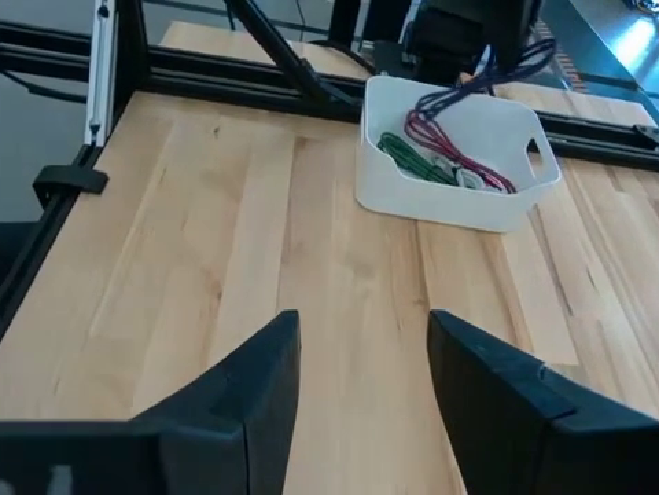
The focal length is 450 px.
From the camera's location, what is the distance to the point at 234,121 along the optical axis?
52.1 centimetres

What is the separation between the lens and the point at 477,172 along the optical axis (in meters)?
0.50

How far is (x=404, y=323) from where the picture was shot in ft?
1.28

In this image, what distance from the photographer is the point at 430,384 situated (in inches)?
14.07

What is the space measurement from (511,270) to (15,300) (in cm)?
44.1

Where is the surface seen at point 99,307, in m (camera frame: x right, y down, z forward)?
(-0.181, 0.047, 0.348)

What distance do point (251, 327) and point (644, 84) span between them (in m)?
3.44

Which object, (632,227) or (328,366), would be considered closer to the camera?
(328,366)

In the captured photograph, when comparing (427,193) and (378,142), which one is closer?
(427,193)

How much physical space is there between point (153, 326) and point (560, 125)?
0.58m

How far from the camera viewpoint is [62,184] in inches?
16.14

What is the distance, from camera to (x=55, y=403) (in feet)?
0.98

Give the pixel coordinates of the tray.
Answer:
[455,180]

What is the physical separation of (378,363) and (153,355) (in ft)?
0.57

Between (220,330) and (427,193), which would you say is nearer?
(220,330)

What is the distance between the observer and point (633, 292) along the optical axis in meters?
0.46

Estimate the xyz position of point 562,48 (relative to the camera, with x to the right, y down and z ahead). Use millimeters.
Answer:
(1565, -1332, 2976)

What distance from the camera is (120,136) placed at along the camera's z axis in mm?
473
